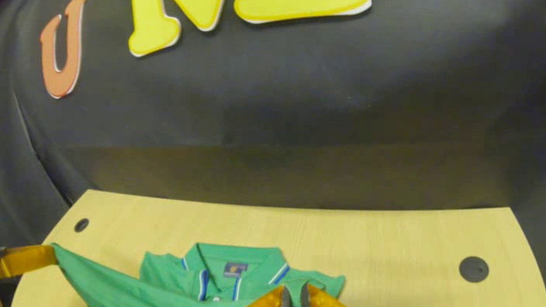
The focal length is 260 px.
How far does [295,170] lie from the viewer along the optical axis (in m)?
0.36

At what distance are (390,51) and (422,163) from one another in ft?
0.58

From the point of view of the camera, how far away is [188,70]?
0.31 m

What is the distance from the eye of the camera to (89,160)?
0.51 metres

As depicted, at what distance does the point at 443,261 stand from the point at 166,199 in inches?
22.42

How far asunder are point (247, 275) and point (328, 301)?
253 mm

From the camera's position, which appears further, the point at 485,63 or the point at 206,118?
the point at 206,118

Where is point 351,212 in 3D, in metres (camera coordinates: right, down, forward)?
(0.139, 0.118, 0.412)

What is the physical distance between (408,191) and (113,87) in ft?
1.77

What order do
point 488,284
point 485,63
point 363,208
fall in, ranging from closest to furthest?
1. point 485,63
2. point 488,284
3. point 363,208

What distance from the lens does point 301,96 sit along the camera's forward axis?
11.10 inches

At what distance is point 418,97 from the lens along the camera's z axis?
0.780 ft

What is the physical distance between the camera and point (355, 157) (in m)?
0.32

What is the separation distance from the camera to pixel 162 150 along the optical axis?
40.4 centimetres

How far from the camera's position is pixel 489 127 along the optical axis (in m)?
0.23

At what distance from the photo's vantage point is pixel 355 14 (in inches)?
8.26

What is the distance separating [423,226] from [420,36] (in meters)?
0.34

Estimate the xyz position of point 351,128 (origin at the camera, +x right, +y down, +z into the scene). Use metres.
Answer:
(0.094, -0.036, 0.289)

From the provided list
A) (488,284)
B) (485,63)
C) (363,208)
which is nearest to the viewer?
(485,63)

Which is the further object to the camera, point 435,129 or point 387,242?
point 387,242

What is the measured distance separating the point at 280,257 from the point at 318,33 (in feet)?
1.12

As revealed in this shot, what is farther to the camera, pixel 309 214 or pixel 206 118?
pixel 309 214

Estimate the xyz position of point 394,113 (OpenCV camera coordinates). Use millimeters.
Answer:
(138, -56, 260)
